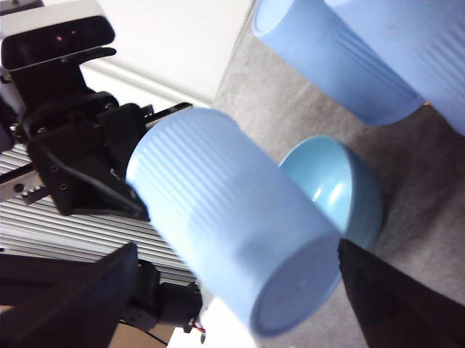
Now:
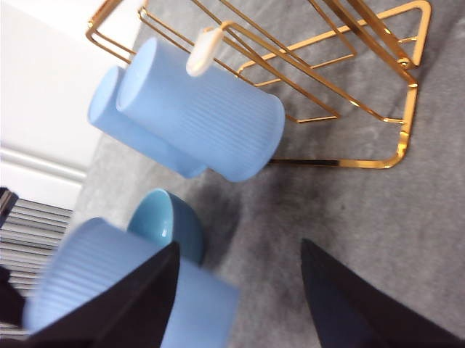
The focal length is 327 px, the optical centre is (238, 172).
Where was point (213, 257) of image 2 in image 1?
[395, 239]
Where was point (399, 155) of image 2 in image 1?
out of view
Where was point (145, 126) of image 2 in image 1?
[370, 37]
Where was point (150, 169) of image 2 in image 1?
[291, 106]
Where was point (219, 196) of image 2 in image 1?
[410, 155]
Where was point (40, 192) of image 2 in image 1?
hidden
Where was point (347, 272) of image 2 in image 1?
on the gripper
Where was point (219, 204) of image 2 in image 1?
[410, 166]
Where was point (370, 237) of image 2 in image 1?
out of view
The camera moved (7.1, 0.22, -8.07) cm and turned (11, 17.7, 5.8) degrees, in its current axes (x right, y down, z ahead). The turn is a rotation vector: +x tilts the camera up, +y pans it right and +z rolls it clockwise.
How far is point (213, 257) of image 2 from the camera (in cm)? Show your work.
In image 1: (395, 239)
Lens distortion: small
Corrected for the turn = (395, 239) rotated by (-11, -17.7, -5.8) degrees = (297, 287)
Parallax in x = 297 - 213 = 84 px
Pixels from centre = 297 - 238 = 59 px
Depth = (focal length × move right - pixels from centre × move ahead) / parallax = (327 × 7.1 - 59 × (-8.07)) / 84 = (2321.7 - (-476.13)) / 84 = 2797.83 / 84 = 33.3 cm
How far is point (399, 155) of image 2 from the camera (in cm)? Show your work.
In image 1: out of view, so can't triangulate
Estimated depth ≈ 21.5 cm
